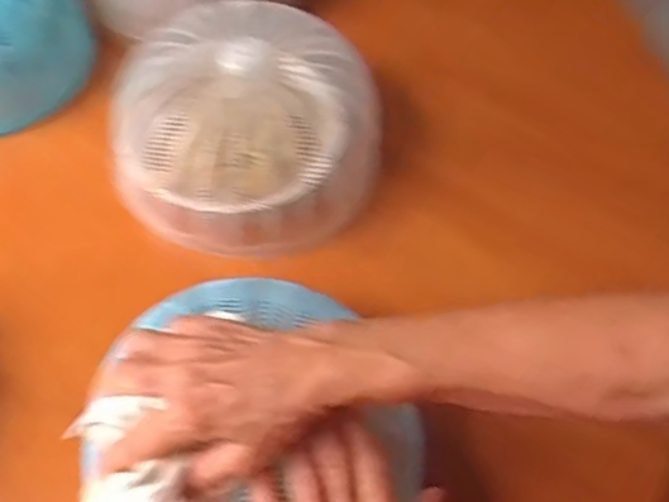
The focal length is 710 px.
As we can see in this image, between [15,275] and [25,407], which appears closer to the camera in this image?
[25,407]

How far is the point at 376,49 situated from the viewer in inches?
31.07

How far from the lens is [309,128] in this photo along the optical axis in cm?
57.0

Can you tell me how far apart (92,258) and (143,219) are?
2.33 inches

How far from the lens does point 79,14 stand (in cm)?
68.3

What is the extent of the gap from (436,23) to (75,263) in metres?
0.444

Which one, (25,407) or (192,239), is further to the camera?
(192,239)

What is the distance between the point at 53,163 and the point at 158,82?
0.152 meters

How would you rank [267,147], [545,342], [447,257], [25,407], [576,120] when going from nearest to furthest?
1. [545,342]
2. [25,407]
3. [267,147]
4. [447,257]
5. [576,120]

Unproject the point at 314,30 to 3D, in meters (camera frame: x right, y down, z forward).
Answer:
(-0.020, -0.189, 0.615)

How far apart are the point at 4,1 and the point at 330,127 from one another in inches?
12.85

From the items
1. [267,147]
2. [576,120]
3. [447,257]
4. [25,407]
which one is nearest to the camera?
[25,407]

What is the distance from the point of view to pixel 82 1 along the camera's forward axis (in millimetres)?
709

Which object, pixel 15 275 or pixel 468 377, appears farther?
pixel 15 275

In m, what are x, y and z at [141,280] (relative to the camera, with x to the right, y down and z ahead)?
(-0.171, 0.026, 0.609)

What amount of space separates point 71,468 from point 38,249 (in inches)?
8.16

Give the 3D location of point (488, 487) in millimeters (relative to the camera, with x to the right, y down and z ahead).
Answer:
(105, 169, 542)

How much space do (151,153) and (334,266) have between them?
18.5 centimetres

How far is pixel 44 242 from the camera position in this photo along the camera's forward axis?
2.022 feet

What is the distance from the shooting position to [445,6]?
2.521ft

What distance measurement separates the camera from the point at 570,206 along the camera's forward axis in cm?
68.6

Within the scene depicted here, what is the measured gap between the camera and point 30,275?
1.964 ft

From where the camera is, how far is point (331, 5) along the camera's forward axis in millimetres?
783
